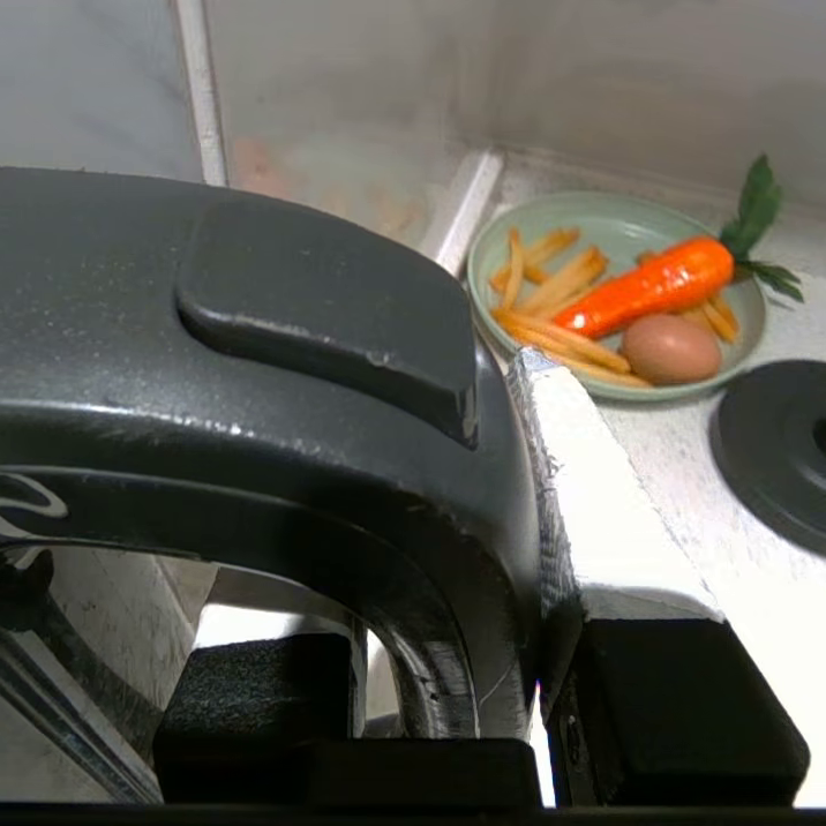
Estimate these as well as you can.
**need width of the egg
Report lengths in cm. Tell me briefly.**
The egg has a width of 5.6 centimeters.

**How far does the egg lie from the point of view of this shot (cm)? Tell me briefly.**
The camera depth at the egg is 45.0 centimeters.

